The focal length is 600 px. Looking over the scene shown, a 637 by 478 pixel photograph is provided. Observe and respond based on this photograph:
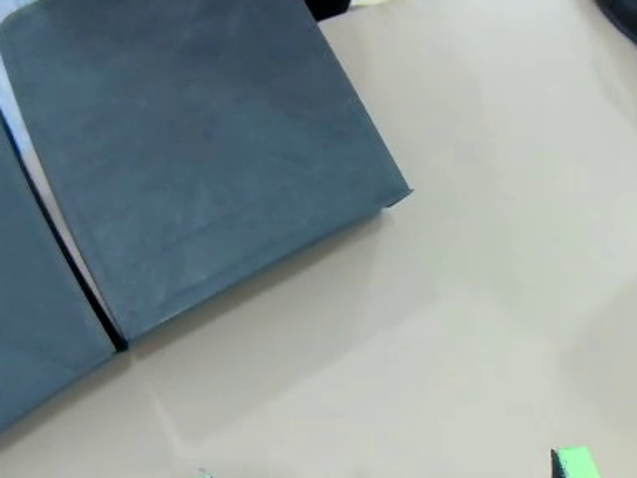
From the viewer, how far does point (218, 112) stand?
39.2 cm

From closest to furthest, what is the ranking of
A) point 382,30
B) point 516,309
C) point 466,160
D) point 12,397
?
point 12,397
point 516,309
point 466,160
point 382,30

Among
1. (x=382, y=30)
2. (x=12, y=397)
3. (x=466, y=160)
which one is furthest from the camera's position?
(x=382, y=30)

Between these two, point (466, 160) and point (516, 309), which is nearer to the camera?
point (516, 309)

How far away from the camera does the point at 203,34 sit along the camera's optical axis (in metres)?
0.40

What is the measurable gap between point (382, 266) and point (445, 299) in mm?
54

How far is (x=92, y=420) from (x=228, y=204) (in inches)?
6.94

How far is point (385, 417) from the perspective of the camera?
404mm

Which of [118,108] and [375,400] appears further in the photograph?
[375,400]

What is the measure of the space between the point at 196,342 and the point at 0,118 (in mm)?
207

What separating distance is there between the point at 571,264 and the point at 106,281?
35.7 cm

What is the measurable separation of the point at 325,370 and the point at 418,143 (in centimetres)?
21.0

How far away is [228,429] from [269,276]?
0.376 ft

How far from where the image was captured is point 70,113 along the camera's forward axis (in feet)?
1.22

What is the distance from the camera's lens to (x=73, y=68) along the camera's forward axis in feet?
1.23

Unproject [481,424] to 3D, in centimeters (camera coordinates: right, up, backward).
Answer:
(11.7, -13.2, -40.7)

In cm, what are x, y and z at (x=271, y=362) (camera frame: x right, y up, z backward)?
(-3.4, -8.6, -41.4)

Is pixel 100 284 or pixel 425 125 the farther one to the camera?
pixel 425 125

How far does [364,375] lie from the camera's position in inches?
16.34

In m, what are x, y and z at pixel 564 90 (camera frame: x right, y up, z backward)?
(0.238, 0.151, -0.547)

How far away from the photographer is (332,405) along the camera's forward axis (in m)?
0.40

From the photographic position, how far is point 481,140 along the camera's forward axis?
0.51 meters

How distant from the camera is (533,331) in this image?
44.0 centimetres
